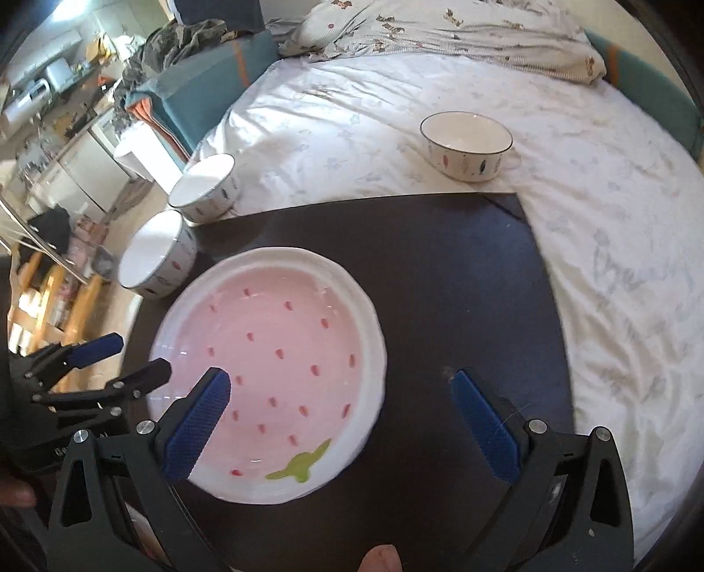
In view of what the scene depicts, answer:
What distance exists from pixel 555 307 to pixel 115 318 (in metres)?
1.562

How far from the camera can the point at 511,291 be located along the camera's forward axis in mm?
201

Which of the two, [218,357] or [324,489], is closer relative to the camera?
[324,489]

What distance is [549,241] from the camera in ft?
0.687

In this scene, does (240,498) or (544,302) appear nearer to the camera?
(240,498)

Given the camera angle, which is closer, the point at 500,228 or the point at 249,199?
the point at 500,228

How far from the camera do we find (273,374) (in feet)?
0.678

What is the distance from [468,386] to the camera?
0.302 ft

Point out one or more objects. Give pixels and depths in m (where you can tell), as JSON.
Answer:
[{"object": "dark board", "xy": [439, 265], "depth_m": 0.231}, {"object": "white sheet", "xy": [594, 265]}, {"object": "patterned quilt", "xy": [439, 30]}]

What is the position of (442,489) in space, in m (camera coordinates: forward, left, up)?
(0.143, -0.071, -0.137)

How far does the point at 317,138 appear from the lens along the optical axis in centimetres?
38.8

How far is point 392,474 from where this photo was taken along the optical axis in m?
0.158

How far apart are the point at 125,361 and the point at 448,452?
14.58 inches

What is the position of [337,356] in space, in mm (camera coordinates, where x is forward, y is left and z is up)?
(191, 2, -45)

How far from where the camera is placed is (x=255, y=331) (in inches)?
8.93

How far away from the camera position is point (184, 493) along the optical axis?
0.171 meters

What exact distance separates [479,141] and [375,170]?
5.46 inches

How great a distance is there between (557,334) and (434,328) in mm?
113
